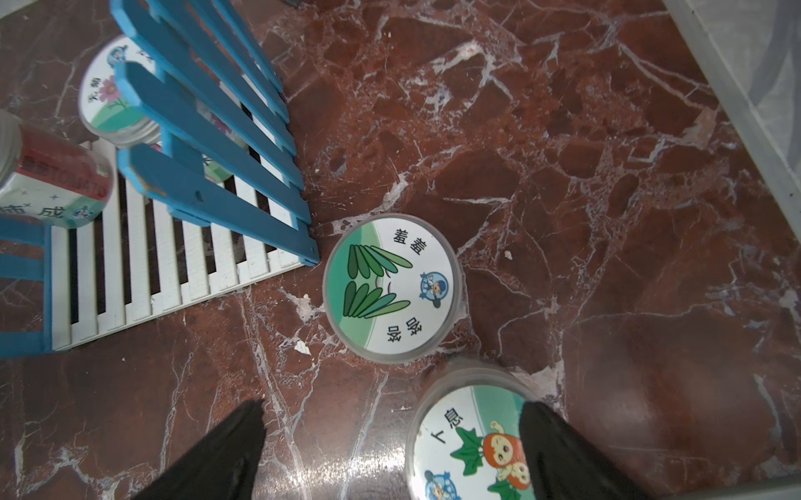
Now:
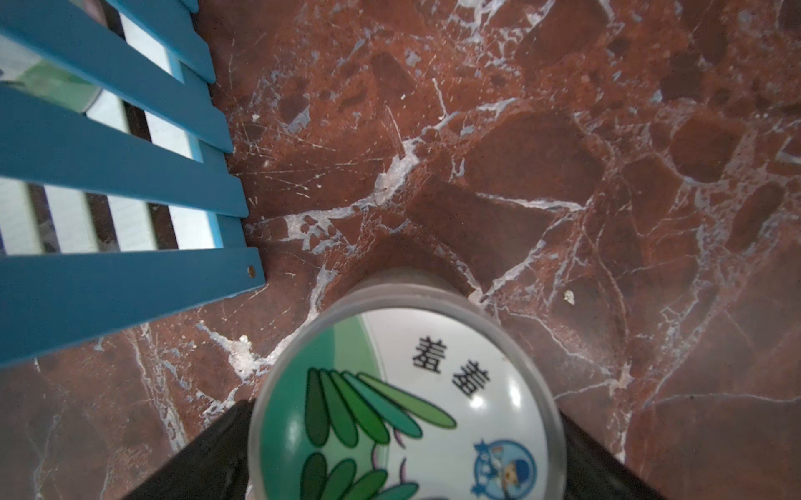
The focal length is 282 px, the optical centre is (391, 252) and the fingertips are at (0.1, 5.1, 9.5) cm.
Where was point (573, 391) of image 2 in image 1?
[519, 317]
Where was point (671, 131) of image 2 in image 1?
[557, 152]
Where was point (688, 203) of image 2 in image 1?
[576, 191]
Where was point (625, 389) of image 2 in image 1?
[556, 314]
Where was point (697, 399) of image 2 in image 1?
[609, 318]
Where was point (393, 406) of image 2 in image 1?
[385, 259]
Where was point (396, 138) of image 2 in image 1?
[394, 173]
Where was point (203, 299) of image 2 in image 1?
[285, 266]
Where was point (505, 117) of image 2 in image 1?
[456, 155]
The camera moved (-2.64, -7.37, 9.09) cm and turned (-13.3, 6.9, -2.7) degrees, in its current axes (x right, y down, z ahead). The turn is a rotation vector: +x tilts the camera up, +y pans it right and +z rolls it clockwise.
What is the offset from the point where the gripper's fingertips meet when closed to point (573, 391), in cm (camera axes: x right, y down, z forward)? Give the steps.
Same point in image 1: (519, 317)
Lens distortion: small
Corrected for the turn = (519, 317) rotated by (13.3, -6.9, 2.7) degrees = (476, 254)
Shift in y = 254 − 391 = -137 px
Pixels from centre = 254 − 252 = 2 px
Depth = (focal length × move down − pixels from centre × move ahead) ÷ shift = (282 × (-7.37) − 2 × 9.09) ÷ (-137) = (-2078.34 − 18.18) ÷ (-137) = -2096.52 ÷ (-137) = 15.3 cm
Right of the camera ≈ 9.9 cm
Down from the camera ≈ 7.1 cm
Offset = (right, down, depth) − fingertips = (9.9, 7.1, 15.3) − (0.1, 5.1, 9.5) = (9.8, 2.0, 5.8) cm
Between the fingers? no
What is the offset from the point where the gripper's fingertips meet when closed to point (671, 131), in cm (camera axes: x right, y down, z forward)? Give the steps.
Same point in image 1: (557, 152)
Lens distortion: small
Corrected for the turn = (557, 152) rotated by (13.3, -6.9, 2.7) degrees = (536, 88)
Shift in x = 536 − 671 = -135 px
Pixels from centre = 536 − 391 = 145 px
Depth = (focal length × move right − pixels from centre × move ahead) ÷ shift = (282 × (-2.64) − 145 × 9.09) ÷ (-135) = (-744.48 − 1318.05) ÷ (-135) = -2062.53 ÷ (-135) = 15.3 cm
Right of the camera ≈ 15.3 cm
Down from the camera ≈ -6.2 cm
Offset = (right, down, depth) − fingertips = (15.3, -6.2, 15.3) − (0.1, 5.1, 9.5) = (15.2, -11.3, 5.8) cm
Between the fingers? no
